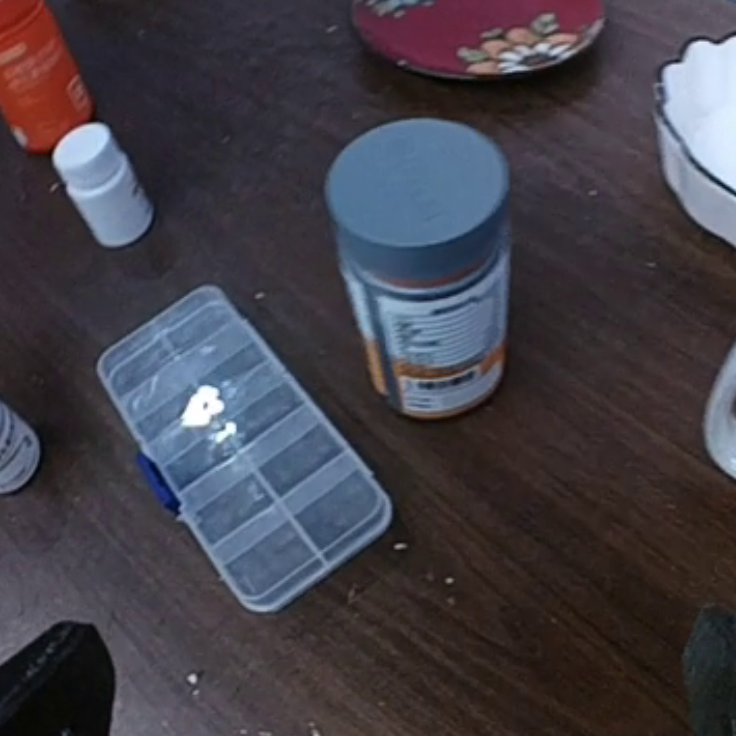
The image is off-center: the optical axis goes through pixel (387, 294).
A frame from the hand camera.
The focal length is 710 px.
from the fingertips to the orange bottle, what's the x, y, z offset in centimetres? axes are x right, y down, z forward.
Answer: [-20.8, -20.1, 22.5]
